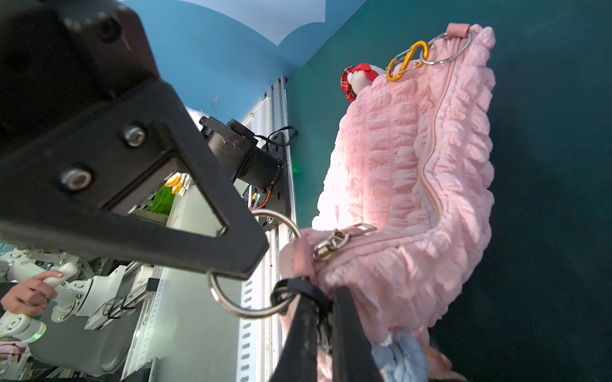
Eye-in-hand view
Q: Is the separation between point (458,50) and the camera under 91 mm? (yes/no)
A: no
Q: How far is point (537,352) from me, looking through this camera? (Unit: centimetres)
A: 14.8 cm
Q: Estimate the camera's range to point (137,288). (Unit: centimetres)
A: 73.5 cm
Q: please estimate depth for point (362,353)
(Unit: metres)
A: 0.064 m
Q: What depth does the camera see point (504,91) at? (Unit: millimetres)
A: 214 mm
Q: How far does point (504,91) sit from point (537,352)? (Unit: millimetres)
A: 206 mm
